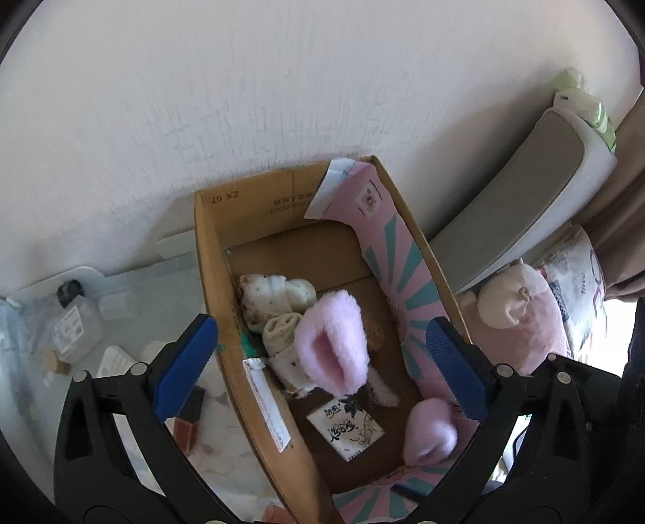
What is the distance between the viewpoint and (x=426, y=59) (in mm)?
150

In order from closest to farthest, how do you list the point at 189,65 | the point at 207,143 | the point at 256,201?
1. the point at 189,65
2. the point at 207,143
3. the point at 256,201

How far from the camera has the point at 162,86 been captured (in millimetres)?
106

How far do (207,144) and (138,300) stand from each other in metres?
0.161

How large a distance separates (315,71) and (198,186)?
0.441 feet

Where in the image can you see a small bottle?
(72,322)

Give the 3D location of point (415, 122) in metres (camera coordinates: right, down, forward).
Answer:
(0.093, -0.137, 0.216)

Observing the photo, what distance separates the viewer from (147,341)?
6.95 inches

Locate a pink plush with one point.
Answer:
[520, 318]

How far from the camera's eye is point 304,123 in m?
0.182

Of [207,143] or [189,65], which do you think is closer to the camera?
[189,65]

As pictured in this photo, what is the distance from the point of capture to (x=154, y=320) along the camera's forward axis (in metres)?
0.187

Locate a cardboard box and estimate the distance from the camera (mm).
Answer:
(210,258), 157 mm

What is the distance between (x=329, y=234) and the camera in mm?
264

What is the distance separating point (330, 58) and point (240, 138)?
0.092 m

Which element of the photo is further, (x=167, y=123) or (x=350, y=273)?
(x=350, y=273)

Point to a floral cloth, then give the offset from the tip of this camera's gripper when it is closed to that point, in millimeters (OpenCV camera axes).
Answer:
(269, 300), offset (-43, 0, 60)

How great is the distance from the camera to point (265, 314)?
0.188 meters

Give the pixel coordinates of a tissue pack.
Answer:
[346, 427]

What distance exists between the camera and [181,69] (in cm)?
10.4

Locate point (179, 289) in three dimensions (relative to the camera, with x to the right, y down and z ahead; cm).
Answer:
(-13.4, 3.1, 20.3)

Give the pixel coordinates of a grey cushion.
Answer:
(520, 189)

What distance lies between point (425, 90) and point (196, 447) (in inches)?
14.90
